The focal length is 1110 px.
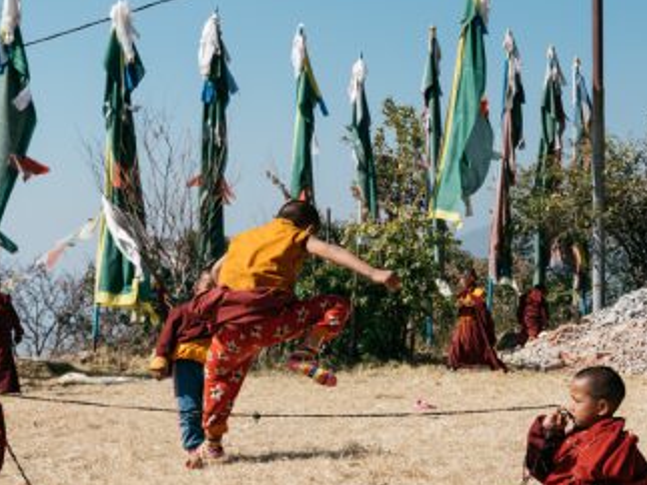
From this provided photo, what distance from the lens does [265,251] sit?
6.22 meters

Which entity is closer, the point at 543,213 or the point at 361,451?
the point at 361,451

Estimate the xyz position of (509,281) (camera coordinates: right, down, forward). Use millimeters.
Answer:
(3351, 710, 20300)

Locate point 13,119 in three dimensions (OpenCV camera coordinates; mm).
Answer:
(-4355, -1731, 15385)

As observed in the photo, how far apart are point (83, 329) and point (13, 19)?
27.1 ft

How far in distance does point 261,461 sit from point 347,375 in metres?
7.34

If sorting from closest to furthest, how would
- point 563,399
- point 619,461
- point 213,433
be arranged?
point 619,461 → point 213,433 → point 563,399

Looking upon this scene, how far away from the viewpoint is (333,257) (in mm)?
5911

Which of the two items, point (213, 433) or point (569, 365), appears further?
point (569, 365)

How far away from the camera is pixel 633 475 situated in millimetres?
5088

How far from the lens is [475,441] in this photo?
8494mm

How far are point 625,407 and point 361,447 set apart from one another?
149 inches

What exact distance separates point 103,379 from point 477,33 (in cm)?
826

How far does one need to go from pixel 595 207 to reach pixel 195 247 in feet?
21.0

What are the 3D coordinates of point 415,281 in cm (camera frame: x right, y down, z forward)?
(134, 57, 1629)

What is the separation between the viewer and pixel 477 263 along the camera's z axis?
24379 mm

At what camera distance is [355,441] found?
858cm

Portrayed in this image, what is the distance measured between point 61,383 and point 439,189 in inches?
279

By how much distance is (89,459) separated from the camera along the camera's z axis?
25.8ft

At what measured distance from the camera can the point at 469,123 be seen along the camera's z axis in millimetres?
17969

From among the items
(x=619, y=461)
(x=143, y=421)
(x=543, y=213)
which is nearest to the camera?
(x=619, y=461)

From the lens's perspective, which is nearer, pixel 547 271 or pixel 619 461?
pixel 619 461

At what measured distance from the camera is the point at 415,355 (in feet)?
55.3
